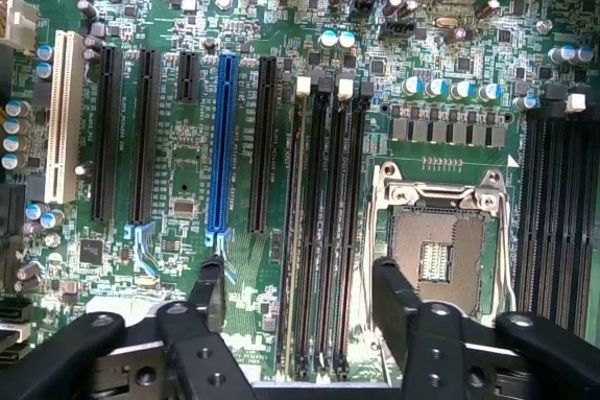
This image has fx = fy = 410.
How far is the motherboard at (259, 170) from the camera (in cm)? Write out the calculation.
Physical size ≈ 27.2 cm
Endpoints: (5, 146), (521, 195)
Apparent size = √((521 - 5)² + (195 - 146)²) = 518 px
Distance = focal length × physical size / apparent size = 410 × 27.2 / 518 = 21.5 cm
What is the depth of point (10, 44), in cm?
20.3
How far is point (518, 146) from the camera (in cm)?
21.8
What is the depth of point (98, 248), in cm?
21.8
